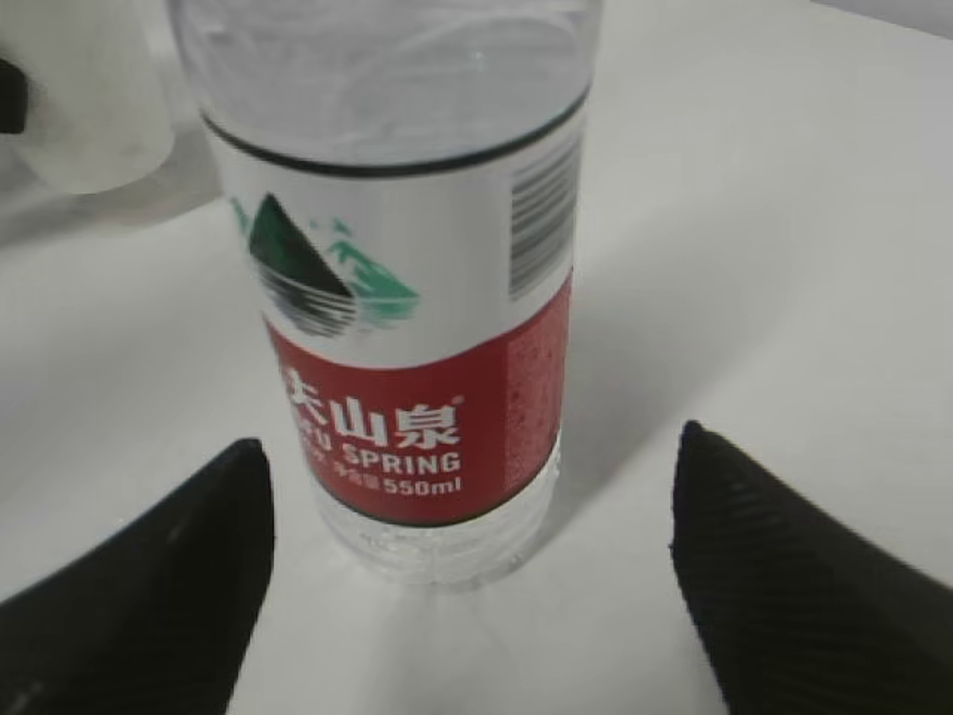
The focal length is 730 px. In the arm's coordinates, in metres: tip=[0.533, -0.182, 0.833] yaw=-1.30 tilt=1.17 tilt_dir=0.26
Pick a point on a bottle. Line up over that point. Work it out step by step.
Bottle: pixel (398, 140)
Where the gripper would land: (459, 646)
Offset right in the picture ≈ -0.012 m
Offset up in the picture ≈ 0.021 m
Picture right, in the arm's axes = (cos(yaw), sin(yaw)) = (cos(-1.30), sin(-1.30)) = (0.267, -0.964)
Picture up, in the arm's axes = (-sin(yaw), cos(yaw)) = (0.964, 0.267)
Move = offset right * picture right + offset up * picture up = -0.012 * (0.267, -0.964) + 0.021 * (0.964, 0.267) = (0.017, 0.017) m
Goal = tip + move = (0.533, -0.182) + (0.017, 0.017) = (0.550, -0.165) m
Distance to move = sqrt(0.017^2 + 0.017^2) = 0.024 m
Already lined up (within 0.02 m)? 0.024 >= 0.02, so no
